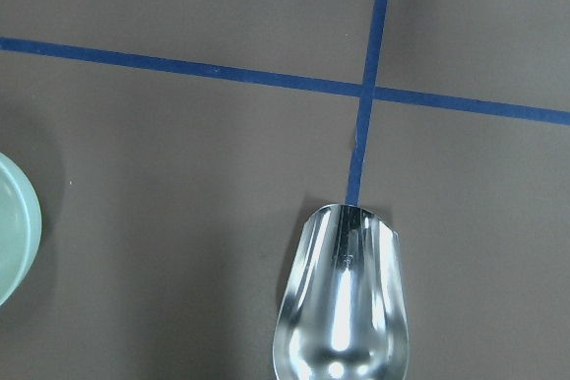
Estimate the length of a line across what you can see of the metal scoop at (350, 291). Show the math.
Physical size ≈ 9.0 cm
Edges: (285, 291), (403, 291)
Apparent size = 403 − 285 = 118 px
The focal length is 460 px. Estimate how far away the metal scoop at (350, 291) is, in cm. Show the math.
Depth = focal length × physical size ÷ apparent size = 460 × 9.0 ÷ 118 = 35.1 cm
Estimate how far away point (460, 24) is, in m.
0.35
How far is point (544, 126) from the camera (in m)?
0.35
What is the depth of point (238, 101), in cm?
35.5
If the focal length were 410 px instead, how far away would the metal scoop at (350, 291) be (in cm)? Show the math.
Depth = focal length × physical size ÷ apparent size = 410 × 9.0 ÷ 118 = 31.3 cm
